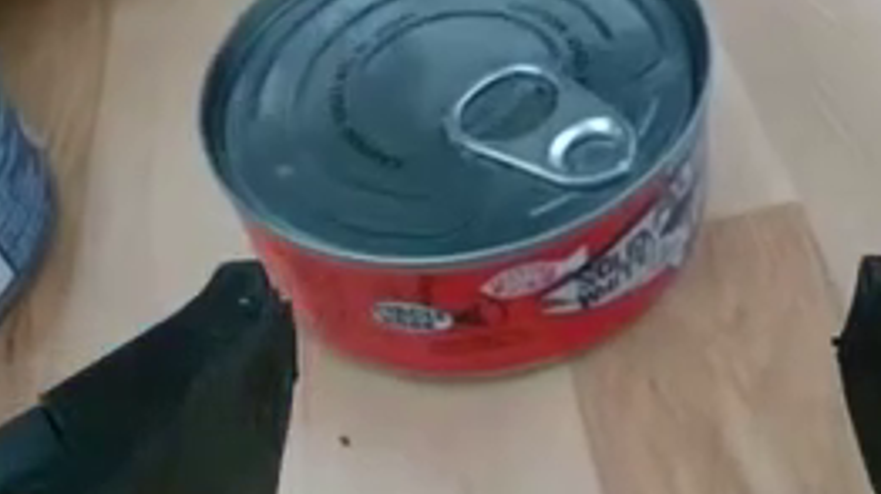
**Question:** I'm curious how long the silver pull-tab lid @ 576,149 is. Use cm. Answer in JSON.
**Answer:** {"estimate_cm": 2.9}

